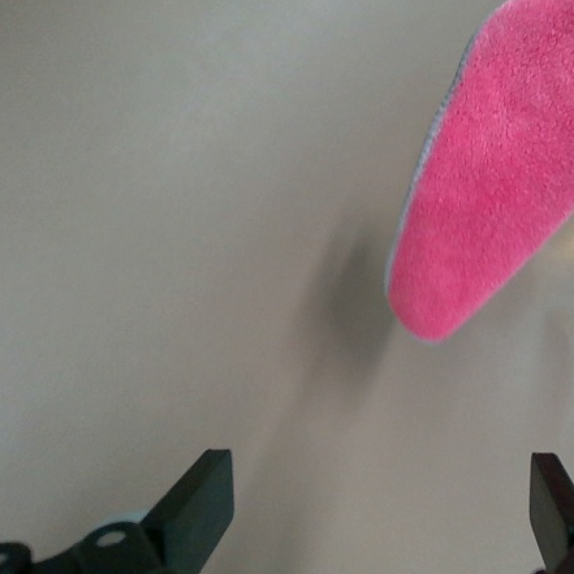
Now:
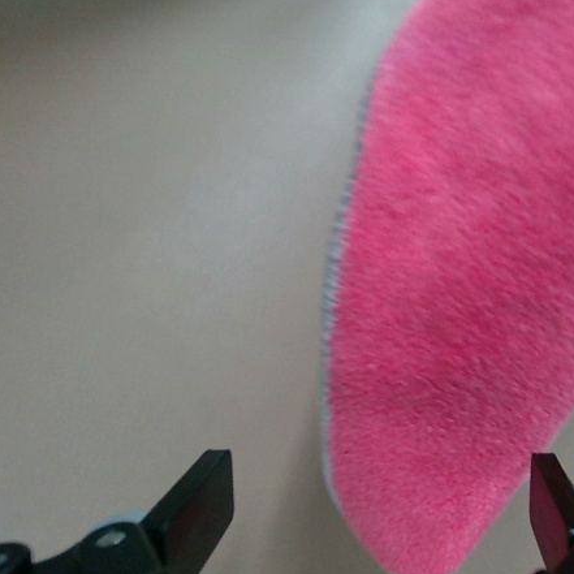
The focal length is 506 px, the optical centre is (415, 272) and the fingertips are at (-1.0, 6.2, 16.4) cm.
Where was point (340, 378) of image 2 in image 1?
[419, 204]
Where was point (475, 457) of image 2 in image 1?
[480, 262]
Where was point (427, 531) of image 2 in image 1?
[440, 305]
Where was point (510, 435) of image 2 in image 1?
[502, 253]
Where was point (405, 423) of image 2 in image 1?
[449, 234]
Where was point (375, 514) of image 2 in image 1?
[414, 288]
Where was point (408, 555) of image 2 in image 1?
[424, 318]
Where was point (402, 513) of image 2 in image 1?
[430, 290]
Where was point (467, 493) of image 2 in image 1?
[469, 284]
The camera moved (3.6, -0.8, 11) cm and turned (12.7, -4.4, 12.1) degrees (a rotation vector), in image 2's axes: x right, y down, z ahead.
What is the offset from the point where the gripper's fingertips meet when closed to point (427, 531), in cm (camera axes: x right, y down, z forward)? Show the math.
Match in image 1: (440, 305)
Lens distortion: small
With the camera's turn undone = (440, 305) rotated by (-12.7, 4.4, -12.1) degrees = (500, 410)
Shift in y = 410 − 531 = -121 px
Pixels from centre = 410 − 272 = 138 px
Depth = (focal length × move down − pixels from centre × move ahead) ÷ shift = (506 × (-0.8) − 138 × 11) ÷ (-121) = (-404.8 − 1518) ÷ (-121) = -1922.8 ÷ (-121) = 15.9 cm
Right of the camera = (x − centre x) × depth ÷ focal length = (427 − 415) × 15.9 ÷ 506 = 0.4 cm
Down from the camera = (y − centre y) × depth ÷ focal length = (531 − 272) × 15.9 ÷ 506 = 8.1 cm
Offset = (right, down, depth) − fingertips = (0.4, 8.1, 15.9) − (-1.0, 6.2, 16.4) = (1.4, 1.9, -0.5) cm
Between the fingers? no
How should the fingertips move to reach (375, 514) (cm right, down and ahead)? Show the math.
Match in image 1: (414, 288)
Lens distortion: small
With the camera's turn undone = (414, 288) rotated by (-12.7, 4.4, -12.1) degrees = (469, 398)
Shift in y = 398 − 514 = -116 px
Pixels from centre = 398 − 272 = 126 px
Depth = (focal length × move down − pixels from centre × move ahead) ÷ shift = (506 × (-0.8) − 126 × 11) ÷ (-116) = (-404.8 − 1386) ÷ (-116) = -1790.8 ÷ (-116) = 15.4 cm
Right of the camera = (x − centre x) × depth ÷ focal length = (375 − 415) × 15.4 ÷ 506 = -1.2 cm
Down from the camera = (y − centre y) × depth ÷ focal length = (514 − 272) × 15.4 ÷ 506 = 7.4 cm
Offset = (right, down, depth) − fingertips = (-1.2, 7.4, 15.4) − (-1.0, 6.2, 16.4) = (-0.2, 1.2, -1.0) cm
Between the fingers? maybe
